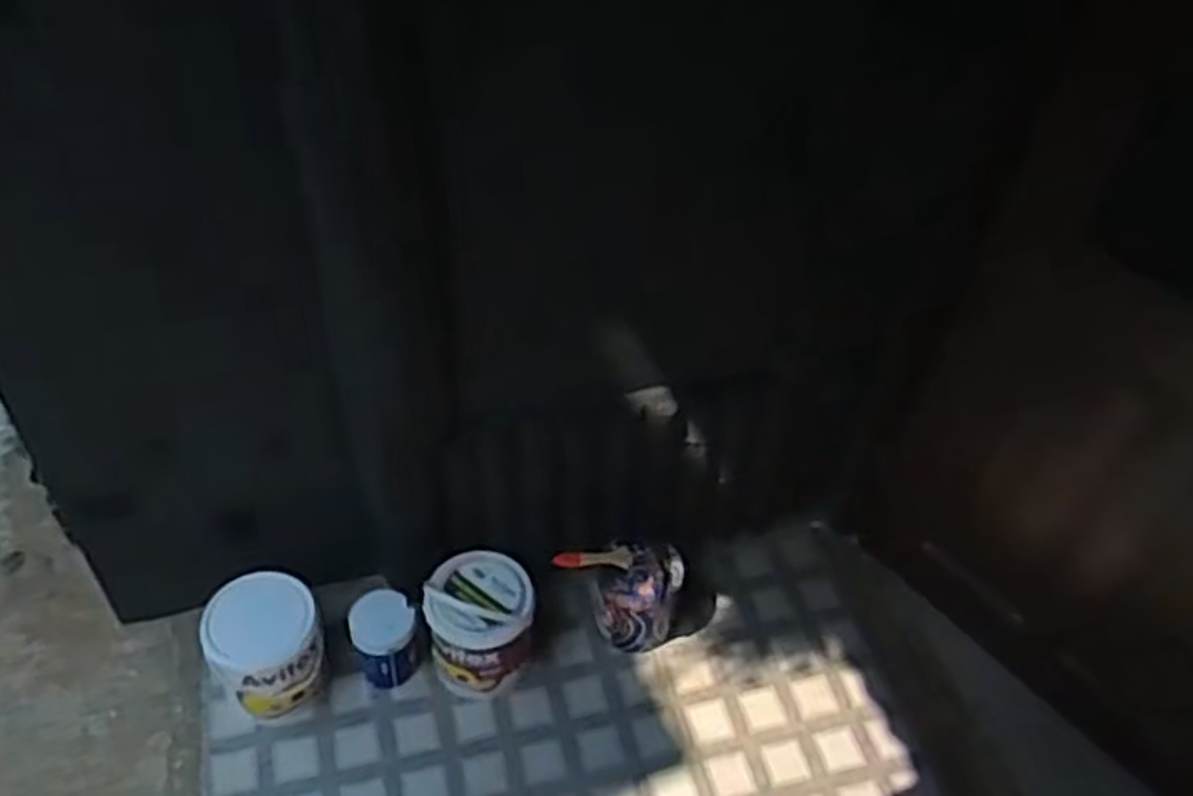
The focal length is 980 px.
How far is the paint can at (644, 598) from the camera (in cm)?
180.3
